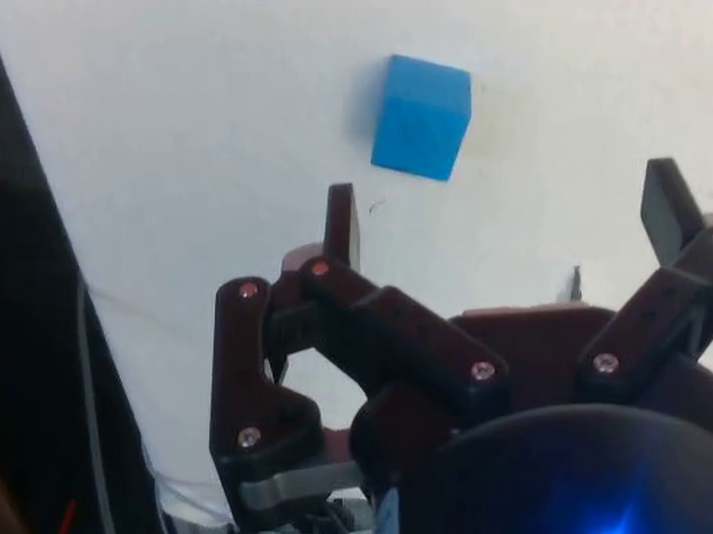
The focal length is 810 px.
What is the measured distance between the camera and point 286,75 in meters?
0.50

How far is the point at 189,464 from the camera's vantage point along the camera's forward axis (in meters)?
0.78

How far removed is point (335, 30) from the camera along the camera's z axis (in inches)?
18.81

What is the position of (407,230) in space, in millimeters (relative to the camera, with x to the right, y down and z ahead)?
(36, -26, 570)

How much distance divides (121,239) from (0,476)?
154.6cm

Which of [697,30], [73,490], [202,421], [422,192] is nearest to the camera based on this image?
[697,30]

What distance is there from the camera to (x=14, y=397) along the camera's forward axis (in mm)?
1894

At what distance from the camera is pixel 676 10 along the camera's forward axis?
45.4 centimetres

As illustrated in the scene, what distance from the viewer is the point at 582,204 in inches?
21.44

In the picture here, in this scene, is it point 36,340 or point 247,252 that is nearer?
point 247,252

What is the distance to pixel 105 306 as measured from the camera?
2.114ft

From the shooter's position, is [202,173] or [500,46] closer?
[500,46]

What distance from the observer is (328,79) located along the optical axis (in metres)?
0.50

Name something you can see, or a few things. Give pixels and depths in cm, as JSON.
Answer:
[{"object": "large blue block", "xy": [420, 118], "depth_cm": 46.0}]

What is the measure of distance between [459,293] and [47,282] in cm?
126.5

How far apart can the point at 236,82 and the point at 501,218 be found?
19.6 cm

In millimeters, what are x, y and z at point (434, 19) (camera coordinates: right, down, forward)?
(44, -140, 469)

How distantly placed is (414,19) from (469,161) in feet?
0.33
